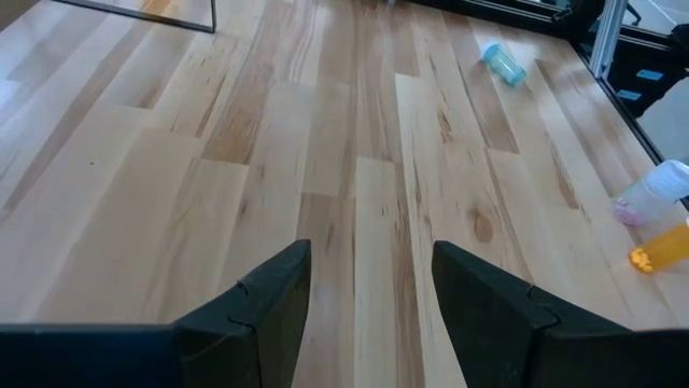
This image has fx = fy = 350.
how far forward must the claw go to be level with the white bottle at column 649, row 197
(A) 12.2 cm (B) 19.5 cm
Answer: (B)
How far left/right must the TCP travel to sit in line with the orange bottle at column 659, row 253?
(A) right by 25.2 cm (B) left by 25.2 cm
Answer: (A)
How much reach is still needed along the approach axis to get level with the orange bottle at column 659, row 253?
(A) 16.1 cm (B) 11.0 cm
Answer: (A)
Tell me the sideways offset of the white bottle at column 649, row 197 relative to the end effector.
(A) left by 26.0 cm (B) right by 26.0 cm
Answer: (B)
